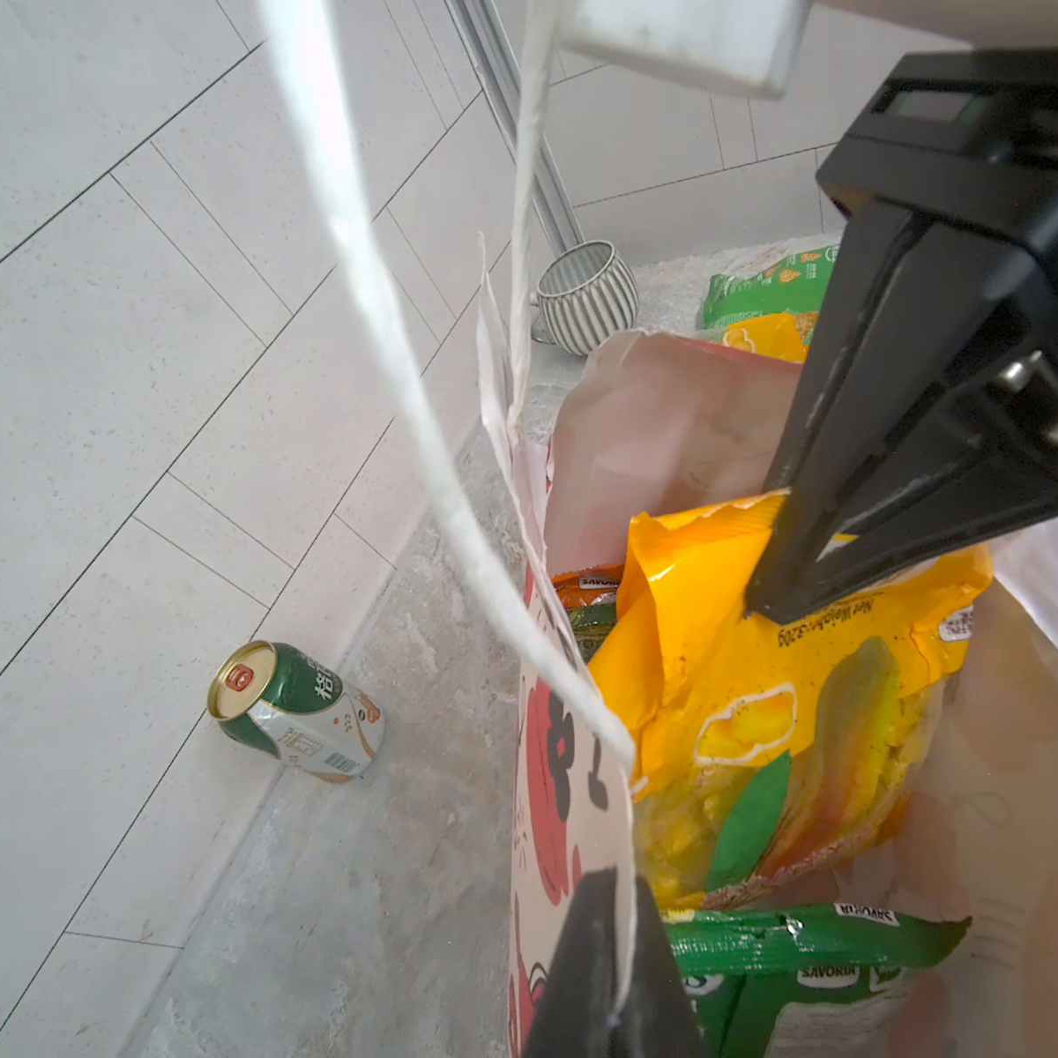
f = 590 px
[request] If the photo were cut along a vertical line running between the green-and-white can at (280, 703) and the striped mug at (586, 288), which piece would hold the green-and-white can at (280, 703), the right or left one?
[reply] left
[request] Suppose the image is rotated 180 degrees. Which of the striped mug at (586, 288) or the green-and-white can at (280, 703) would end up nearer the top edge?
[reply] the green-and-white can
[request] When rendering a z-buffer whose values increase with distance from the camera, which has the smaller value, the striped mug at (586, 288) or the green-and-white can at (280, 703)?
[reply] the green-and-white can
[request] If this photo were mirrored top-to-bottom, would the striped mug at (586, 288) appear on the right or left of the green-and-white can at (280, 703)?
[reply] right
